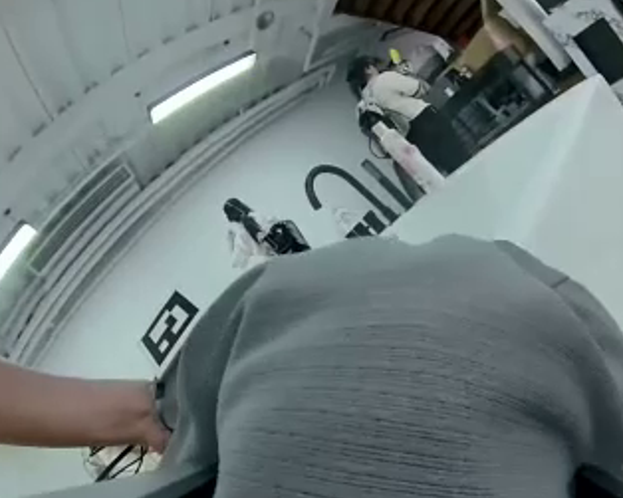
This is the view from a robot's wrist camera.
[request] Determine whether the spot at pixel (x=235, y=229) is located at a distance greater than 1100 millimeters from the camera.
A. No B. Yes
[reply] B. Yes
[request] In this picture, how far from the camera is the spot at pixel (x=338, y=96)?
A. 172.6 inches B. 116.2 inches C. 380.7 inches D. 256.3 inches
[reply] A. 172.6 inches
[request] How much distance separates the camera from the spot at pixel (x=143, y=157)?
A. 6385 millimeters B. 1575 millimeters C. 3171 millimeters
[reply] C. 3171 millimeters
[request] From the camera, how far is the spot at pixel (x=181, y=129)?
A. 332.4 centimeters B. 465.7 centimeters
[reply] A. 332.4 centimeters
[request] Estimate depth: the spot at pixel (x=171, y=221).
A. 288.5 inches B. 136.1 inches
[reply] B. 136.1 inches
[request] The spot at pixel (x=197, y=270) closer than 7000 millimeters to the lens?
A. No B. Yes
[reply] B. Yes
